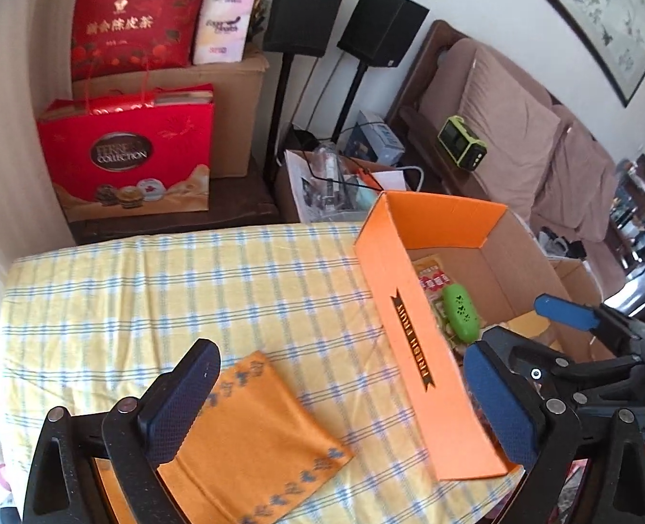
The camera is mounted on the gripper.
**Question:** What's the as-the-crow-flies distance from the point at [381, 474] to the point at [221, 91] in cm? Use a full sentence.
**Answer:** The vector from the point at [381, 474] to the point at [221, 91] has a length of 59.9 cm.

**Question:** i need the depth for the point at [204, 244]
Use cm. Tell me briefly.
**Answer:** The depth of the point at [204, 244] is 30.7 cm.

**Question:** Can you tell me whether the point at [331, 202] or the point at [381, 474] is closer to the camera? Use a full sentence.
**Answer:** Of the point at [331, 202] and the point at [381, 474], the camera is closer to the point at [381, 474].

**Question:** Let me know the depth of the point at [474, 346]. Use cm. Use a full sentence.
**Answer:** From the lens, the point at [474, 346] is about 9.7 cm away.

